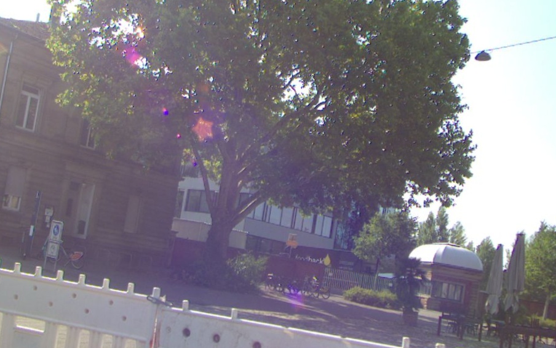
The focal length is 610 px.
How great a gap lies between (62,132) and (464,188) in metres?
19.5

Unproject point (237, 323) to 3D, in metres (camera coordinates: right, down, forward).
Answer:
(-0.92, 3.24, 13.43)

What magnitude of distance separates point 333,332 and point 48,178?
19.4 m

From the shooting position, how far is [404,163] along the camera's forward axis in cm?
2822

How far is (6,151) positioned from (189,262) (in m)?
10.4

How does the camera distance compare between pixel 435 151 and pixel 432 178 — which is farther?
pixel 435 151

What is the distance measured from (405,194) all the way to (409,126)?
153 inches

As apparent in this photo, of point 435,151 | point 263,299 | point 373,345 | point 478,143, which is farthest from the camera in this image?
point 435,151

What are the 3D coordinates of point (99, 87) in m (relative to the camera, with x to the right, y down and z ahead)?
(-7.54, -3.50, 25.31)

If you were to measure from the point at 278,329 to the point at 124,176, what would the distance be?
71.3 ft

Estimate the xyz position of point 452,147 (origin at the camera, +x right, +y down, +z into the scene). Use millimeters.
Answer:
(7871, -1086, 28642)

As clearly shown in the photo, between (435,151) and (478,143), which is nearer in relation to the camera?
(478,143)

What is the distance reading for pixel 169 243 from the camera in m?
36.0

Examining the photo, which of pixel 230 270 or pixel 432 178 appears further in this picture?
pixel 230 270

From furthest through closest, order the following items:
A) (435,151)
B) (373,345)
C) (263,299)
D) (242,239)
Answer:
(242,239) > (435,151) > (263,299) > (373,345)

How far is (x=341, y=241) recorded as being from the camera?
244ft

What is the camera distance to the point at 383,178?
32.8 meters

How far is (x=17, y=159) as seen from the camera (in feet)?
93.3

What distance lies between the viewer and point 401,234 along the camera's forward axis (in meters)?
40.4

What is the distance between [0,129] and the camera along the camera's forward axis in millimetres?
27774

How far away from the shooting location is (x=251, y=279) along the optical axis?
29.8m

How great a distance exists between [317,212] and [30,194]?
19101 mm

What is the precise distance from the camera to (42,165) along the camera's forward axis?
96.5 feet
